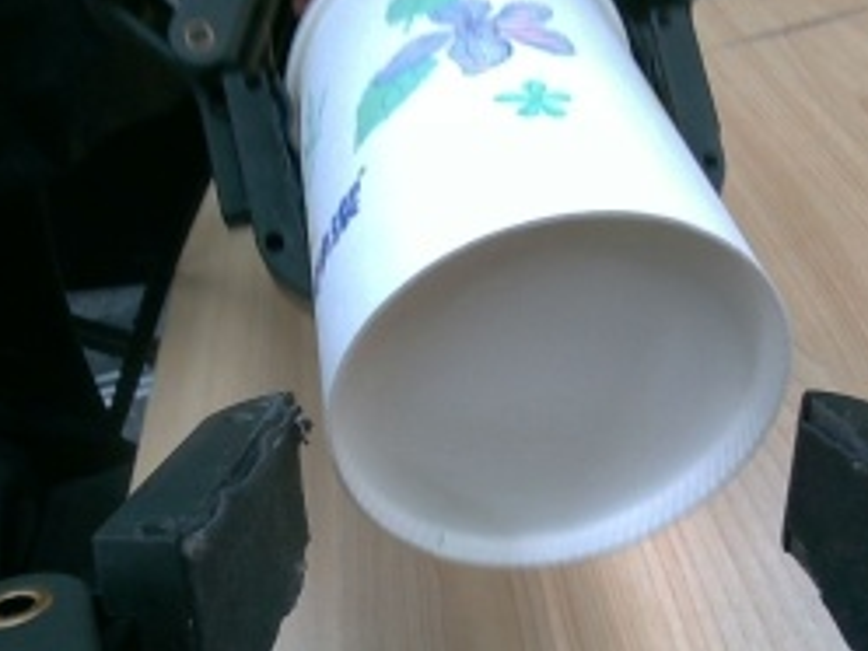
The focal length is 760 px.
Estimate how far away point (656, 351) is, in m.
0.098
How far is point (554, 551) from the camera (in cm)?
11.3
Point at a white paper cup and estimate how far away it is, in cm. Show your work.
Pixel: (554, 337)
Edge pixels: (315, 287), (742, 239)
Apparent span = √((742 - 315)² + (287 - 239)²) = 430 px
Physical span ≈ 5.3 cm
Distance from the camera = focal length · physical span / apparent span = 760 · 5.3 / 430 = 9.4 cm
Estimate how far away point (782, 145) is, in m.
0.350
